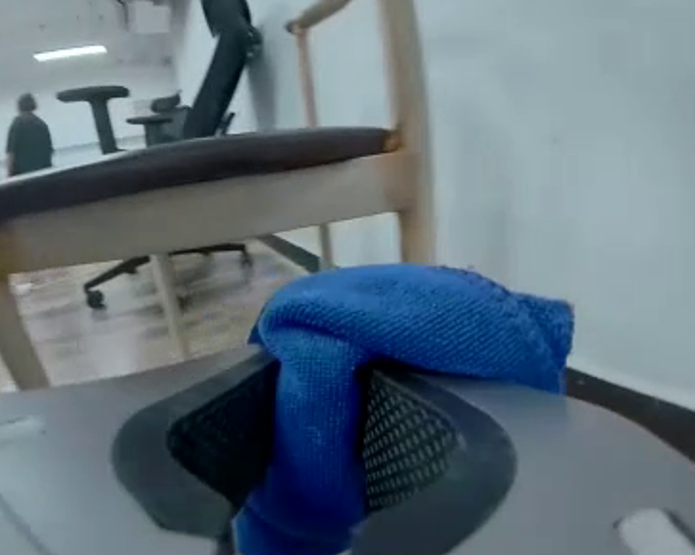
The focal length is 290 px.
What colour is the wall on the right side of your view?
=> White
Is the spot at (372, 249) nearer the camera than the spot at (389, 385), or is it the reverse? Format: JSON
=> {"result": "spot at (389, 385)"}
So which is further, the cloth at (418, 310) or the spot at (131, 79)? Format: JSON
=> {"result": "spot at (131, 79)"}
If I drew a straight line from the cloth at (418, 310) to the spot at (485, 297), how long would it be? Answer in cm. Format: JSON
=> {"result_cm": 2.1}
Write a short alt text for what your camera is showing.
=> A blue cloth lies over a grey surface in front of a wooden chair, with office chairs and a person in the background.
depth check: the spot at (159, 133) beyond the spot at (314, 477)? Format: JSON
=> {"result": true}
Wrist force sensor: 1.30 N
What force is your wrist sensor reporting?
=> 1.30 N
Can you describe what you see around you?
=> A blue cloth is draped over a grey surface with a dark mesh-lined opening, right in front of the camera. Behind it is a wooden chair with a dark seat, next to a pale wall. Further back there are black office chairs and a person in dark clothing standing on the left.
